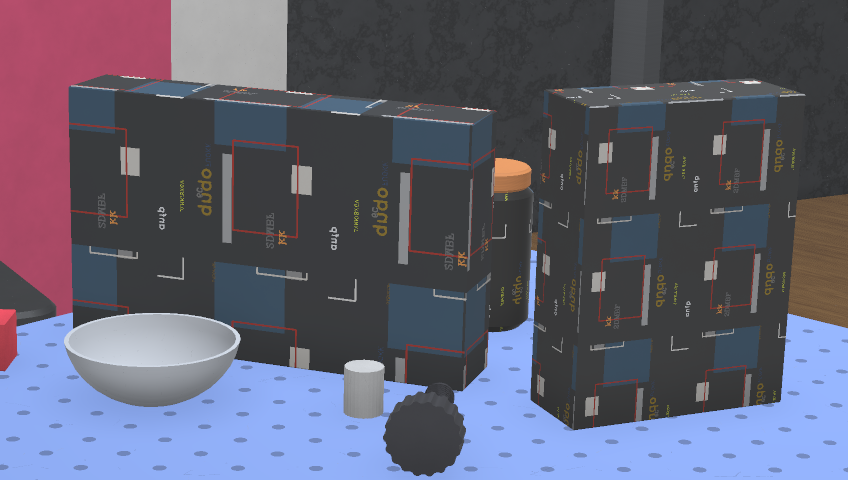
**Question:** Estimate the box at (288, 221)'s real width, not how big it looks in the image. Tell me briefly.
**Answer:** Around 0.19 meters, I'd say.

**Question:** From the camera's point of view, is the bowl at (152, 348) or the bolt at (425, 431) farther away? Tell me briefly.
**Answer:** I'd go with the bowl.

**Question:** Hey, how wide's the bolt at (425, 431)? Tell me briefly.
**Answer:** I'd estimate 0.05 meters.

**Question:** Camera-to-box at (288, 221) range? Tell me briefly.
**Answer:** I'd estimate 1.31 meters.

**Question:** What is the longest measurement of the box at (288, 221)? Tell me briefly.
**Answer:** Approximately 0.30 meters.

